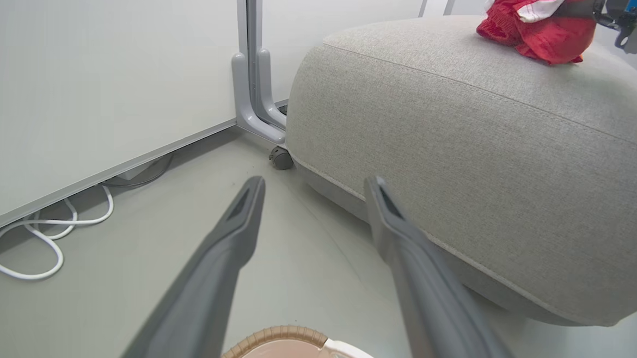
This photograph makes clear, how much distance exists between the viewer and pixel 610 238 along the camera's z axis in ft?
0.82

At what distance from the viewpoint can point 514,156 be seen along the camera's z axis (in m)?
0.28

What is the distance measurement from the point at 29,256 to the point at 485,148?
0.71m

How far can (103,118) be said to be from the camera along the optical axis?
1.478 ft

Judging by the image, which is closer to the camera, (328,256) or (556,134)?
(556,134)

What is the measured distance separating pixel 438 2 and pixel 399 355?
148.7cm

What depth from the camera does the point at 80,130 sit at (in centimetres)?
43.1

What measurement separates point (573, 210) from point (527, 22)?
23.3cm

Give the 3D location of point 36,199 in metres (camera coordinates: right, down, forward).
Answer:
(-0.467, 0.035, 0.425)

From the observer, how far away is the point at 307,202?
596mm

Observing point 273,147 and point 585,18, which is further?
point 273,147

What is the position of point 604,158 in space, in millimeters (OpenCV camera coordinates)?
(278, -20, 240)

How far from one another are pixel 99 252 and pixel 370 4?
1.07 m

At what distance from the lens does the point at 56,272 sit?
1.384 ft

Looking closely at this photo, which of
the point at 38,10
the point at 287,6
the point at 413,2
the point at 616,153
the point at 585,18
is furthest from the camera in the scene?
the point at 413,2

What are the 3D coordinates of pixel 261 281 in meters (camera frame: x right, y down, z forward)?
(-0.094, 0.170, 0.451)

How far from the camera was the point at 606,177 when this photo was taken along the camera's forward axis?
240 mm

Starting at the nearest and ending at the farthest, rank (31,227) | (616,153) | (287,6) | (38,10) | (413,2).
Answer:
(616,153), (38,10), (31,227), (287,6), (413,2)

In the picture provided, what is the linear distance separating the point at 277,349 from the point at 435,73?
35.3 cm

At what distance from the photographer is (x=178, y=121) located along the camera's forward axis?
571 millimetres

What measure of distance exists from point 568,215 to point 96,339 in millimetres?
603

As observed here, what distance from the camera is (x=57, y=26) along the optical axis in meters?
0.34

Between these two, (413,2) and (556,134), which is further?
(413,2)
